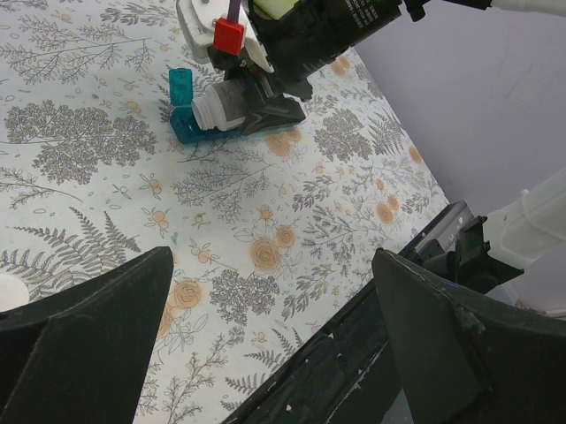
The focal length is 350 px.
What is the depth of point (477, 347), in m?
0.074
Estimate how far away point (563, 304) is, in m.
0.691
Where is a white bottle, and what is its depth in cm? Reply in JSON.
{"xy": [221, 109], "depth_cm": 36.3}
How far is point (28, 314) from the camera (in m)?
0.077
